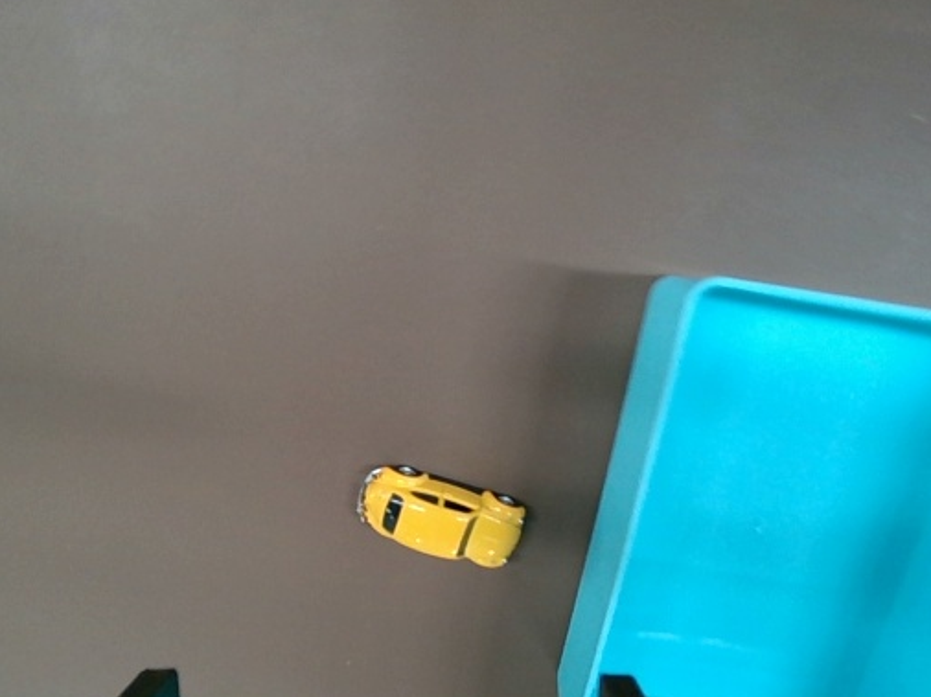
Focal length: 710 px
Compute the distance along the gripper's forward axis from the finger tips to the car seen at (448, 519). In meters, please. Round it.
Estimated 0.28 m.
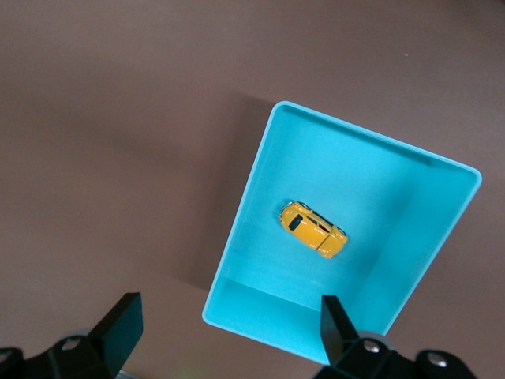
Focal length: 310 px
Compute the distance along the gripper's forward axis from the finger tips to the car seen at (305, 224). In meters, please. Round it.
Estimated 0.28 m.
